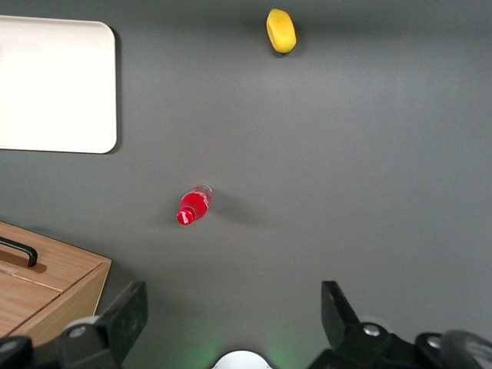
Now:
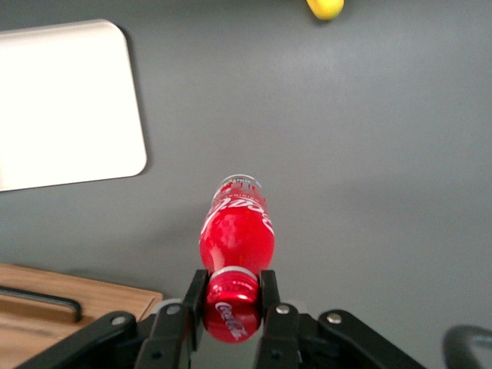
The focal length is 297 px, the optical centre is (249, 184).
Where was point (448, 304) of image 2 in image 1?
[355, 305]
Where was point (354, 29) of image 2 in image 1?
[304, 64]
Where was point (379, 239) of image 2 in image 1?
[304, 241]
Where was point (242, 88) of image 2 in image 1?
[206, 96]
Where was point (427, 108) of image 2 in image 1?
[355, 137]
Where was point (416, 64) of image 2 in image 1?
[350, 100]
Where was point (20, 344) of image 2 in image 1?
out of view
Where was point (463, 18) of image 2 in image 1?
[390, 72]
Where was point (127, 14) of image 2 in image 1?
[120, 19]
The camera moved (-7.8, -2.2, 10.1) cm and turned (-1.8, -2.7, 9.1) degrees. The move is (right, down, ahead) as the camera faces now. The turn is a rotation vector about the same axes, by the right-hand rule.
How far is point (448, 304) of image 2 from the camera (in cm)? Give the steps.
In image 1: (355, 305)
Lens distortion: small
Corrected for the turn = (355, 305) rotated by (1.8, 2.7, -9.1) degrees = (387, 277)
Parallax in x = 387 - 448 = -61 px
Pixels from centre = 387 - 249 = 138 px
Depth = (focal length * move right - pixels from centre * move ahead) / parallax = (297 * (-7.8) - 138 * 10.1) / (-61) = (-2316.6 - 1393.8) / (-61) = -3710.4 / (-61) = 60.8 cm
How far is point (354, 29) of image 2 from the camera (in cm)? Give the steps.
In image 1: (304, 64)
Lens distortion: small
Corrected for the turn = (304, 64) rotated by (1.8, 2.7, -9.1) degrees = (298, 43)
Parallax in x = 298 - 354 = -56 px
Pixels from centre = 298 - 249 = 49 px
Depth = (focal length * move right - pixels from centre * move ahead) / parallax = (297 * (-7.8) - 49 * 10.1) / (-56) = (-2316.6 - 494.9) / (-56) = -2811.5 / (-56) = 50.2 cm
